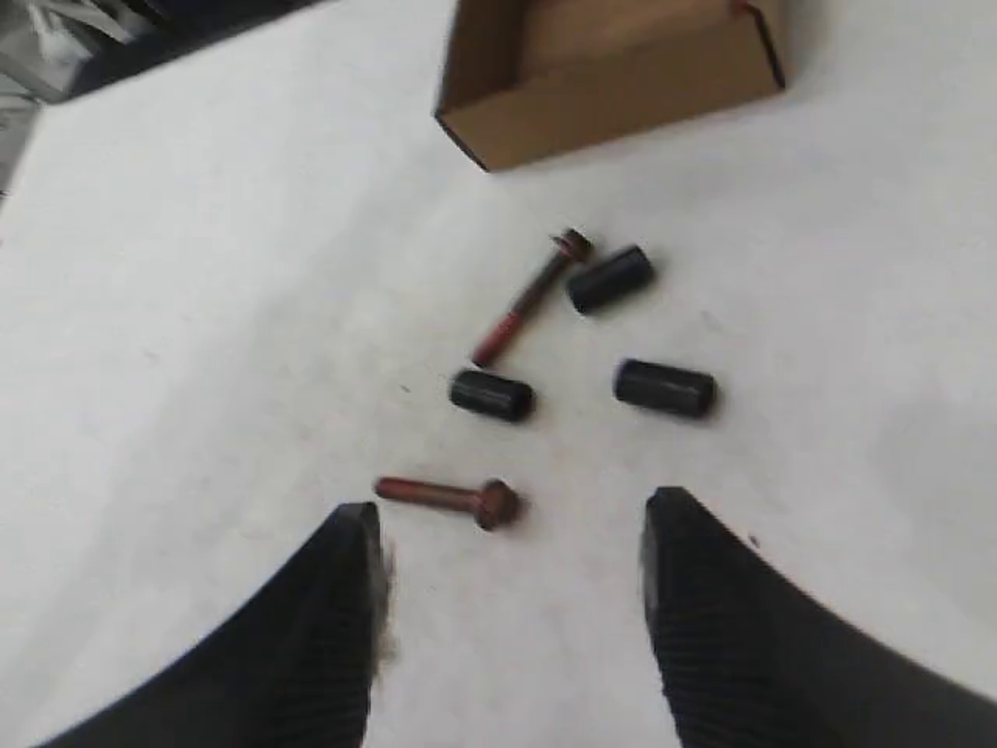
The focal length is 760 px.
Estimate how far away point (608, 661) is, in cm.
23.9
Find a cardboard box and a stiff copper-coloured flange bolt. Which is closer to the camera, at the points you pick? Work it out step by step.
Cardboard box: pixel (617, 86), depth ≈ 30.6 cm
Stiff copper-coloured flange bolt: pixel (493, 505), depth ≈ 26.9 cm
Comparison: 26.9 < 30.6
Answer: stiff copper-coloured flange bolt
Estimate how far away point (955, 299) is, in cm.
23.9
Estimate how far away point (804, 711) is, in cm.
7.0
